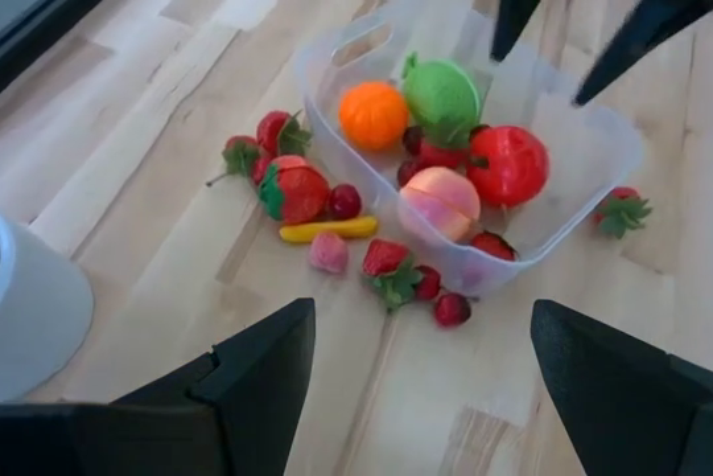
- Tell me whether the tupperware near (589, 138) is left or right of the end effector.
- right
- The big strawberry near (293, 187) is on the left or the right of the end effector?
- left
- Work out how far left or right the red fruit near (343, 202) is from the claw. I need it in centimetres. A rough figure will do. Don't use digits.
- left by four centimetres
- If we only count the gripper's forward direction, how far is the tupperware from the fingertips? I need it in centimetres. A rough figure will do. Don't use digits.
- twenty-eight centimetres
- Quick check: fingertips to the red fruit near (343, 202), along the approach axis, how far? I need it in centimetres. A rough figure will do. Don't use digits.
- nineteen centimetres
